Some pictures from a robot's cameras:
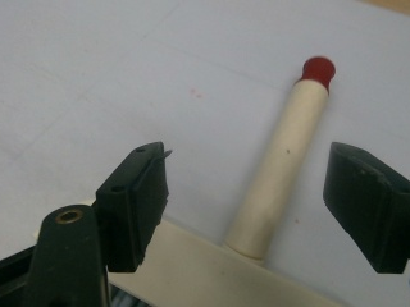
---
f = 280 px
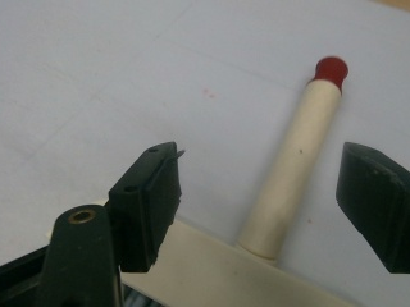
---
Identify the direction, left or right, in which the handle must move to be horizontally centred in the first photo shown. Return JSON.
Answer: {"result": "left"}
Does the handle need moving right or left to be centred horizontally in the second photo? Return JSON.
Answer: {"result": "left"}
